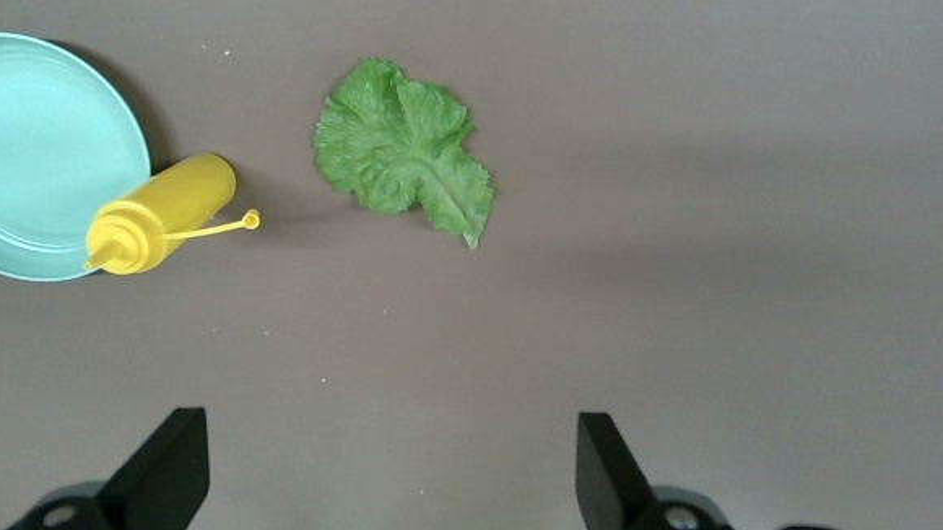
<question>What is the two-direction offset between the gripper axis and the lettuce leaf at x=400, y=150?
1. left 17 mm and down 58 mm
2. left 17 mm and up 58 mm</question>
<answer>2</answer>
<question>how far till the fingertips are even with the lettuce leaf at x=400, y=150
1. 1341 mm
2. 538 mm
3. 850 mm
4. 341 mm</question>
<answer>4</answer>
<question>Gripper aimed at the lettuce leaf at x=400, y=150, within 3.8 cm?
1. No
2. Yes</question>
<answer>1</answer>
